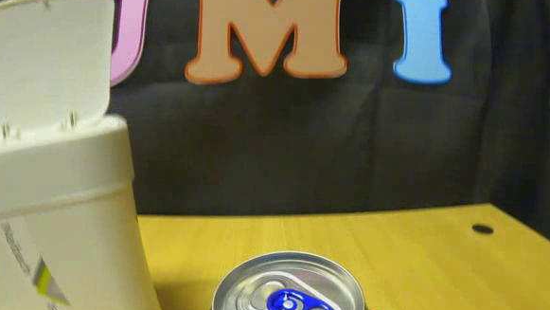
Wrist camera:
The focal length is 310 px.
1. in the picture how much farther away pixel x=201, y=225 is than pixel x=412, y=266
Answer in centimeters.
~20.3 cm
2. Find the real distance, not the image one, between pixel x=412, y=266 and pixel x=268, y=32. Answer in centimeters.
~55.8 cm
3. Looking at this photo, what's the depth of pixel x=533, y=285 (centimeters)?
~30.4 cm
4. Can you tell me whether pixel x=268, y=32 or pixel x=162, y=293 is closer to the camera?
pixel x=162, y=293
